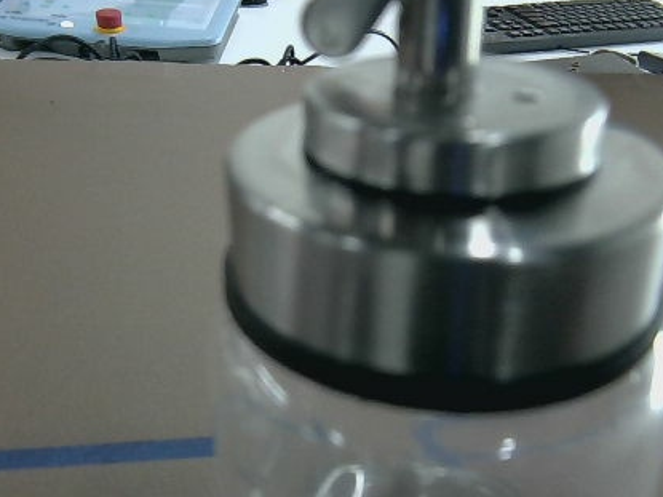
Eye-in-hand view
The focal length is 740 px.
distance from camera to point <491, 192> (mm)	288
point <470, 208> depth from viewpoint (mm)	282
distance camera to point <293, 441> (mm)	272
